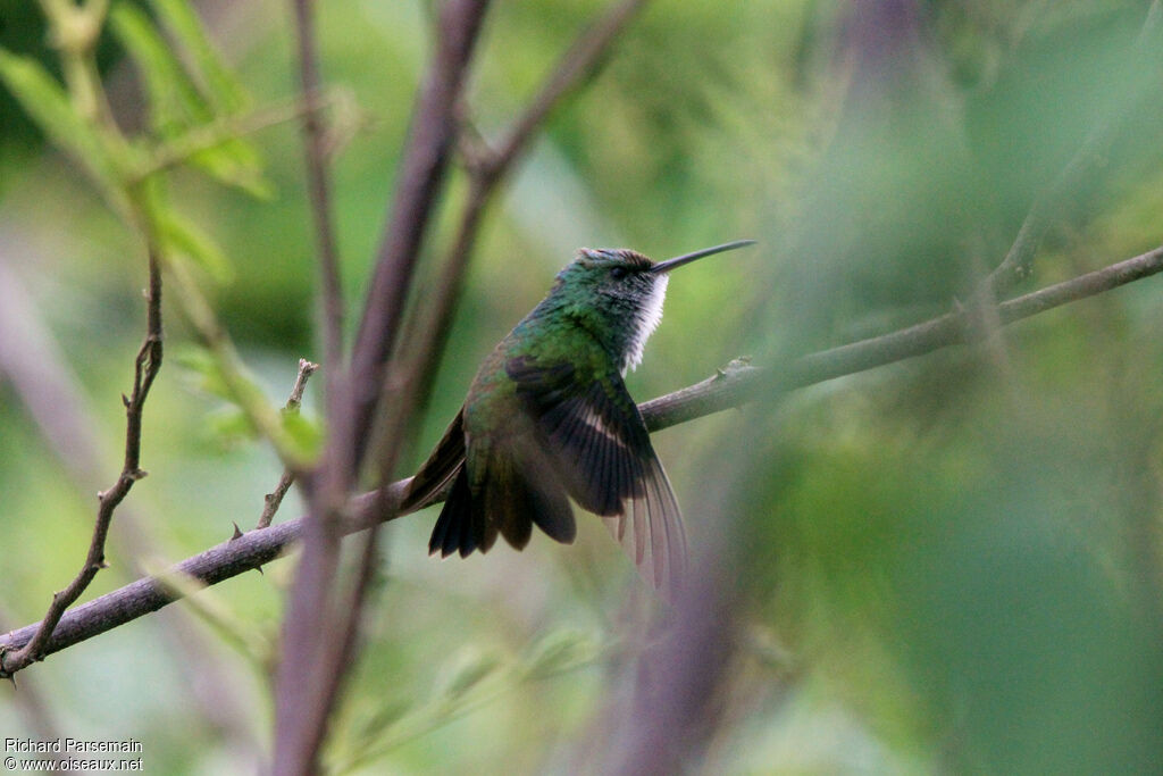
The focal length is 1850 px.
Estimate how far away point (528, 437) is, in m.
0.36
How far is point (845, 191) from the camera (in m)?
0.19
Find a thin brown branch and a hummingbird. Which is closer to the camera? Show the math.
Thin brown branch: pixel (287, 474), depth ≈ 26.5 cm
Hummingbird: pixel (566, 425), depth ≈ 36.7 cm
Depths: 26.5 < 36.7
Closer to the camera: thin brown branch
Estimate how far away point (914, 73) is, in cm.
19.3
